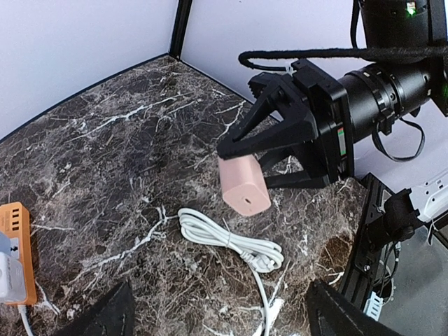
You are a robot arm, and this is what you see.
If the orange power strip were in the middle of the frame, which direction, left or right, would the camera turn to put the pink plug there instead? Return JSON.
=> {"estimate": "right"}
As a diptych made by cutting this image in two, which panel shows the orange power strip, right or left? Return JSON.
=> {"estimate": "left"}
